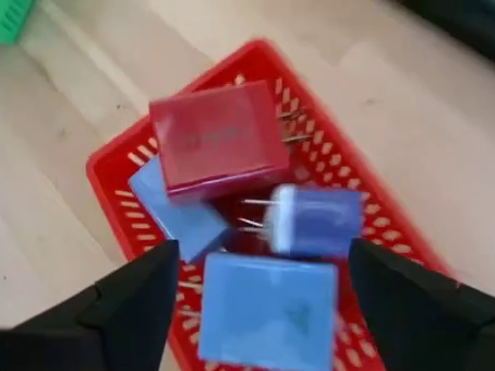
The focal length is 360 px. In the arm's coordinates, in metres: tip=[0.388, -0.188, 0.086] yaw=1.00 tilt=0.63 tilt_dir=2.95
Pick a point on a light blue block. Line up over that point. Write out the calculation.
Light blue block: at (269, 311)
Where the gripper would land: (287, 260)
Error right in the image: about -0.008 m
Error up in the image: about -0.021 m
Image right, in the arm's axes = (cos(yaw), sin(yaw)) = (cos(1.00), sin(1.00)) = (0.540, 0.841)
Image up, in the arm's axes = (-sin(yaw), cos(yaw)) = (-0.841, 0.540)
Move = error right * image right + error up * image up = -0.008 * (0.540, 0.841) + (-0.021) * (-0.841, 0.540) = (0.013, -0.018) m
New position = tip + move = (0.388, -0.188) + (0.013, -0.018) = (0.401, -0.206) m
Distance to move = sqrt(0.013^2 + (-0.018)^2) = 0.022 m
Lined up to begin with (within 0.02 m)? 0.022 >= 0.02, so no
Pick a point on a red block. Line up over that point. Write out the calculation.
Red block: at (215, 138)
Where the gripper would land: (287, 260)
Error right in the image: about -0.028 m
Error up in the image: about 0.053 m
Image right, in the arm's axes = (cos(yaw), sin(yaw)) = (cos(1.00), sin(1.00)) = (0.540, 0.841)
Image up, in the arm's axes = (-sin(yaw), cos(yaw)) = (-0.841, 0.540)
Move = error right * image right + error up * image up = -0.028 * (0.540, 0.841) + 0.053 * (-0.841, 0.540) = (-0.060, 0.005) m
New position = tip + move = (0.388, -0.188) + (-0.060, 0.005) = (0.328, -0.183) m
Distance to move = sqrt((-0.060)^2 + 0.005^2) = 0.060 m
Lined up to begin with (within 0.02 m)? 0.060 >= 0.02, so no
